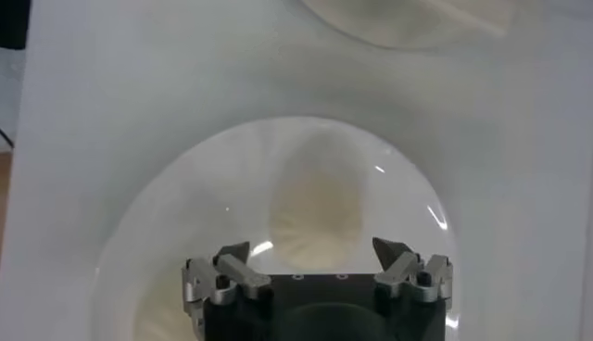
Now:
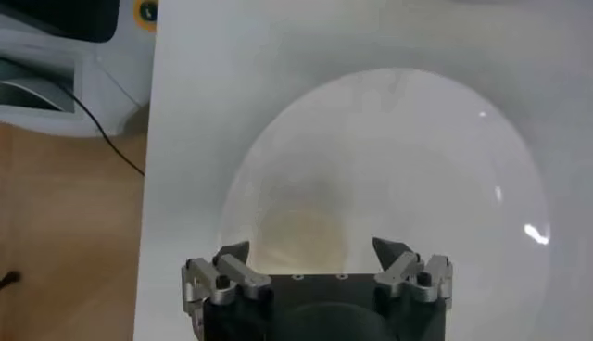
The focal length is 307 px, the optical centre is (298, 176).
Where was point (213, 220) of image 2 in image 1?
[95, 278]
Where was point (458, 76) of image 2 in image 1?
[372, 123]
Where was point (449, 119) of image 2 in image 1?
[361, 168]
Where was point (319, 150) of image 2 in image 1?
[220, 200]
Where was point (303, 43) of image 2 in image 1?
[206, 84]
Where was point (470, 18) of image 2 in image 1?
[384, 66]
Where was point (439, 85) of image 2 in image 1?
[351, 133]
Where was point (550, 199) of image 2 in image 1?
[462, 246]
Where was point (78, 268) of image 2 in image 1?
out of view
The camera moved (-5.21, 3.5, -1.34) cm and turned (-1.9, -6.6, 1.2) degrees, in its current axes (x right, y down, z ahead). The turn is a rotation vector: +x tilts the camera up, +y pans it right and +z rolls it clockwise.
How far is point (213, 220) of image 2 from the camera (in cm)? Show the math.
In image 1: (95, 278)
Lens distortion: small
Without the rotation = (95, 278) rotated by (1.9, 6.6, -1.2) degrees = (146, 264)
Shift in x = 146 − 213 = -67 px
Pixels from centre = 146 − 298 = -152 px
Depth = (focal length × move right − pixels from centre × move ahead) ÷ shift = (307 × (-5.21) − (-152) × (-1.34)) ÷ (-67) = (-1599.47 − 203.68) ÷ (-67) = -1803.15 ÷ (-67) = 26.9 cm
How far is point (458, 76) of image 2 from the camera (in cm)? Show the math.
In image 1: (372, 123)
Lens distortion: small
Without the rotation = (372, 123) rotated by (1.9, 6.6, -1.2) degrees = (410, 108)
Shift in x = 410 − 458 = -48 px
Pixels from centre = 410 − 298 = 112 px
Depth = (focal length × move right − pixels from centre × move ahead) ÷ shift = (307 × (-5.21) − 112 × (-1.34)) ÷ (-48) = (-1599.47 − (-150.08)) ÷ (-48) = -1449.39 ÷ (-48) = 30.2 cm
